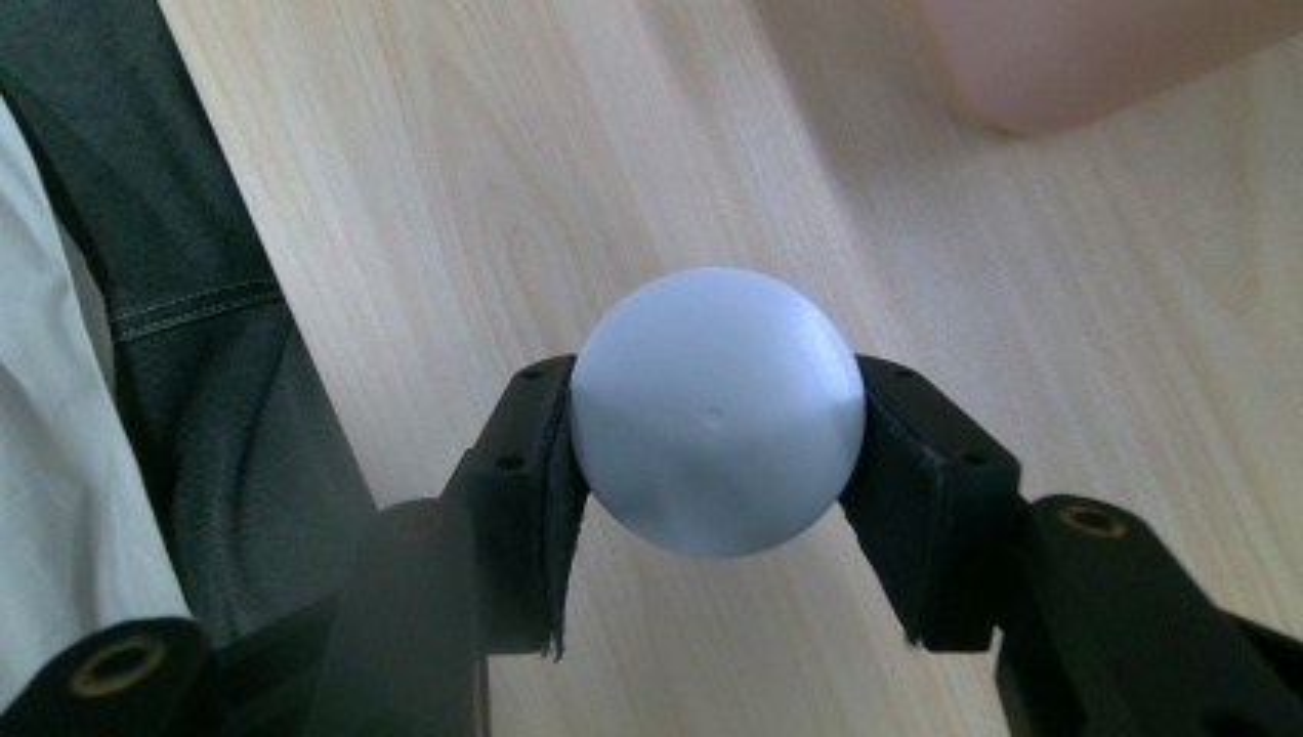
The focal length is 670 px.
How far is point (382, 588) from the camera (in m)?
0.060
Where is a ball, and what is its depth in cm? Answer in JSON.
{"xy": [717, 382], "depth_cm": 8.8}
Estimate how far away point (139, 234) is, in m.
0.265
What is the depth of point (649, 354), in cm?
9.0
